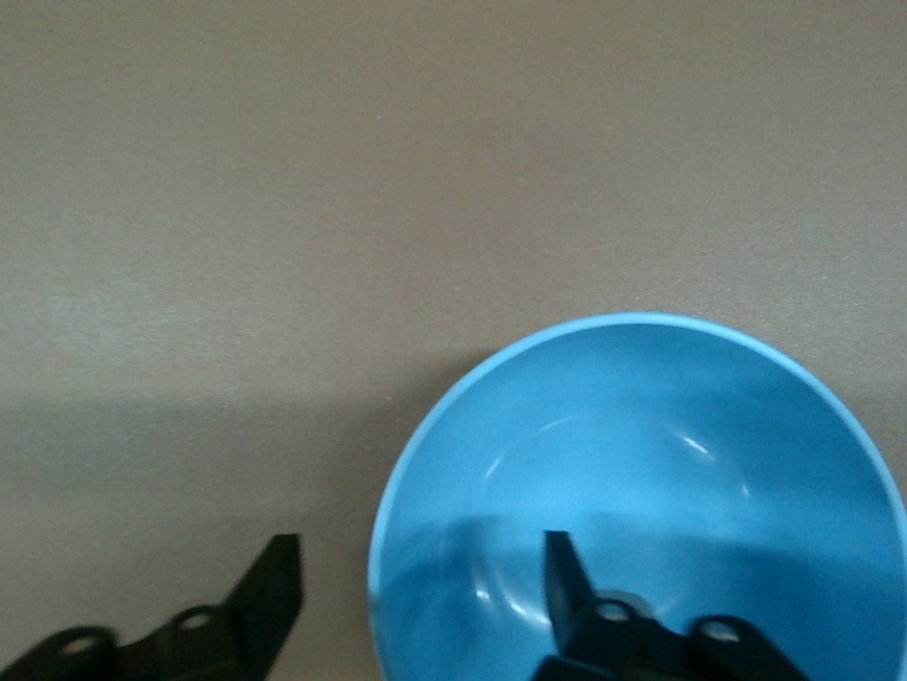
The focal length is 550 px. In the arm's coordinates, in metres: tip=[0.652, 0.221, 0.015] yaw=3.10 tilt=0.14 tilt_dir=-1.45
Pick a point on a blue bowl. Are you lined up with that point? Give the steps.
Blue bowl: at (710, 478)
Where the gripper would land: (423, 554)
Error right in the picture ≈ 0.090 m
Error up in the picture ≈ 0.019 m
Picture right, in the arm's axes = (cos(yaw), sin(yaw)) = (cos(3.10), sin(3.10)) = (-0.999, 0.042)
Picture up, in the arm's axes = (-sin(yaw), cos(yaw)) = (-0.042, -0.999)
Move = error right × picture right + error up × picture up = 0.090 × (-0.999, 0.042) + 0.019 × (-0.042, -0.999) = (-0.091, -0.015) m
Goal = tip + move = (0.652, 0.221) + (-0.091, -0.015) = (0.561, 0.206) m
Distance to move = √((-0.091)² + (-0.015)²) = 0.092 m
Lined up (within 0.02 m)? 0.092 ≥ 0.02, so no
